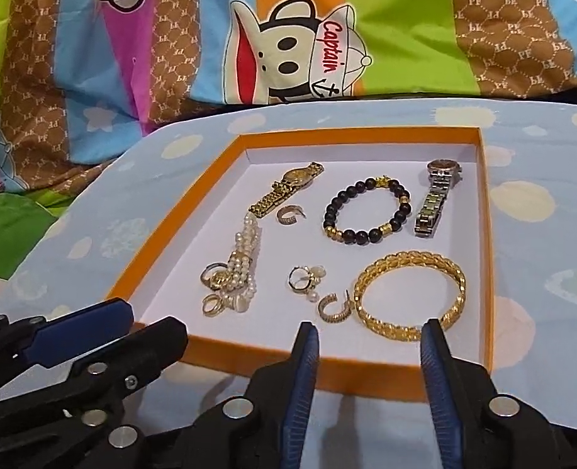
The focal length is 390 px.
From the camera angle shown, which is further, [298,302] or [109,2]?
[109,2]

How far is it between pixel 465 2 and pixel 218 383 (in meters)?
0.517

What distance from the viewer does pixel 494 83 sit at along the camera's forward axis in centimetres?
42.1

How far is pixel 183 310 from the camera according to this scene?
236 millimetres

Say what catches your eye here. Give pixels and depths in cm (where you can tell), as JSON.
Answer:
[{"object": "silver watch", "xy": [435, 196], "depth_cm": 24.4}, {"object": "orange-rimmed white tray", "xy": [486, 255], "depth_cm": 17.9}, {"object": "gold watch", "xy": [286, 189], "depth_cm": 30.1}, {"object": "gold bangle", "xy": [410, 293]}, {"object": "black bead bracelet", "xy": [367, 211]}, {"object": "pearl bracelet", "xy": [244, 263]}]

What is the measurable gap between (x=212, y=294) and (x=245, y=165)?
0.481 ft

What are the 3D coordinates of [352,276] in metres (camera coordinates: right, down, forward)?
(0.037, 0.024, 0.221)

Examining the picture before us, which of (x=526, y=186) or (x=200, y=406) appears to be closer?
(x=200, y=406)

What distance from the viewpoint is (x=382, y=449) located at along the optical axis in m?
0.140

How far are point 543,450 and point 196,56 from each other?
0.641 metres

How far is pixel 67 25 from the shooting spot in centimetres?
49.1

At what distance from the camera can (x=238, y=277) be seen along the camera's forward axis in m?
0.232

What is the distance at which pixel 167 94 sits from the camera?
586 mm

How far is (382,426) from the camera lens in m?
0.148

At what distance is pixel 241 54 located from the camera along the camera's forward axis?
527 millimetres

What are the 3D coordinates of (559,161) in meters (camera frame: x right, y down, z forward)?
(0.213, -0.061, 0.253)

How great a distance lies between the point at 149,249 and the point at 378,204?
15.9cm

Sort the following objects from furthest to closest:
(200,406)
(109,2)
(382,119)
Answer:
(109,2), (382,119), (200,406)
